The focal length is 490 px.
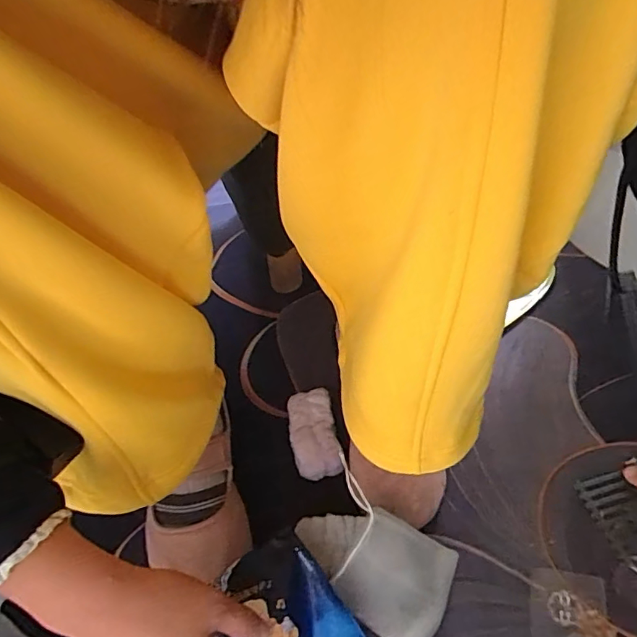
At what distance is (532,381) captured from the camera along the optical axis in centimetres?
55.3

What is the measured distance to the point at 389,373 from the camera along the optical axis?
0.995ft

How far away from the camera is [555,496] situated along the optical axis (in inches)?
18.70

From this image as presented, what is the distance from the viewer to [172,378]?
13.31 inches

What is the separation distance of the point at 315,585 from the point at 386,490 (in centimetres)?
11.5

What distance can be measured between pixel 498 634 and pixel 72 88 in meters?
0.479

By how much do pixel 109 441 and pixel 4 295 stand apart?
13.3 cm

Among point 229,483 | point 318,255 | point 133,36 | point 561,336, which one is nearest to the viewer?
point 133,36

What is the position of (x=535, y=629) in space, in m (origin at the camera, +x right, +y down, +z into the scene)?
(0.179, 0.256, 0.407)

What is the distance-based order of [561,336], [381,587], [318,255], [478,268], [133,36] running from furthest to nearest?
1. [561,336]
2. [381,587]
3. [318,255]
4. [133,36]
5. [478,268]

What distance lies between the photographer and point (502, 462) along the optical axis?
0.504 metres

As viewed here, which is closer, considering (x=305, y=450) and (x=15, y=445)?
(x=15, y=445)

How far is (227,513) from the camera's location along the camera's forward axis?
0.455 metres

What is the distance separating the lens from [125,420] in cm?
32.0

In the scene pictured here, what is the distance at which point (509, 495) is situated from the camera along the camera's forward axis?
480 mm

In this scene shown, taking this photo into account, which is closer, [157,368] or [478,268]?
[478,268]

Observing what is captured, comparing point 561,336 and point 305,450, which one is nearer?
point 305,450

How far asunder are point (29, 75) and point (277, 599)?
359 millimetres

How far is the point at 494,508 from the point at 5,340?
432 mm

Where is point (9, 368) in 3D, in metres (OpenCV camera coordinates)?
(-0.160, 0.026, 0.256)

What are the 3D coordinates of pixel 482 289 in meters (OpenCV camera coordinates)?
(0.075, -0.013, 0.226)

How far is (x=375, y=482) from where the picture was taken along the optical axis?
0.463 metres

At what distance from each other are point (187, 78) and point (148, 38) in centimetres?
3.6
